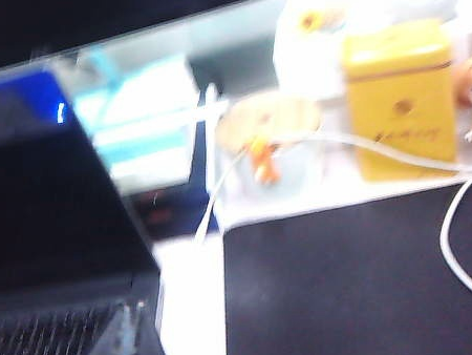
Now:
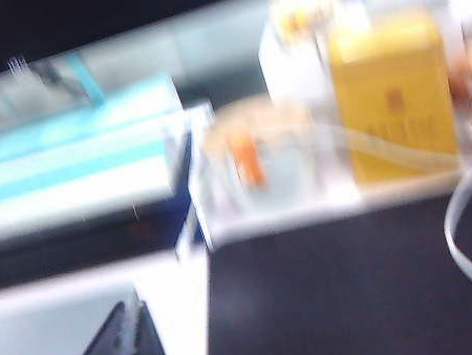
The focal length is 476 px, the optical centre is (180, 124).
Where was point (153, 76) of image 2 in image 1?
[169, 56]
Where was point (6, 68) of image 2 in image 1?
[32, 58]
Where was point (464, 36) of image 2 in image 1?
[471, 44]
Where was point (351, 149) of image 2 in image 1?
[359, 147]
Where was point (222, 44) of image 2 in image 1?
[235, 27]
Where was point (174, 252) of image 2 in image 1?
[191, 236]
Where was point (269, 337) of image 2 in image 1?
[280, 324]
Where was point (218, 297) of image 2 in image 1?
[233, 283]
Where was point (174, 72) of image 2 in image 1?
[187, 53]
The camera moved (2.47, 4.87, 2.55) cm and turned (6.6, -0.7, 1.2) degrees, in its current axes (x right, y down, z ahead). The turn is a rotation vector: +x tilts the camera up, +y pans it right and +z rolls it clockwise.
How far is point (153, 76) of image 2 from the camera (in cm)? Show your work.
In image 1: (169, 56)
Lens distortion: small
Without the rotation = (169, 56) rotated by (-6.6, 0.7, -1.2) degrees = (174, 111)
Parallax in y = 111 − 76 = 35 px
Pixels from centre = 111 − 124 = -13 px
Depth = (focal length × move down − pixels from centre × move ahead) / parallax = (476 × 4.87 − (-13) × 2.55) / 35 = (2318.12 − (-33.15)) / 35 = 2351.27 / 35 = 67.2 cm
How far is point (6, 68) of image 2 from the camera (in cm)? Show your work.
In image 1: (32, 58)
Lens distortion: small
Without the rotation = (32, 58) rotated by (-6.6, 0.7, -1.2) degrees = (39, 116)
Parallax in y = 116 − 68 = 48 px
Pixels from centre = 116 − 124 = -8 px
Depth = (focal length × move down − pixels from centre × move ahead) / parallax = (476 × 4.87 − (-8) × 2.55) / 48 = (2318.12 − (-20.4)) / 48 = 2338.52 / 48 = 48.7 cm
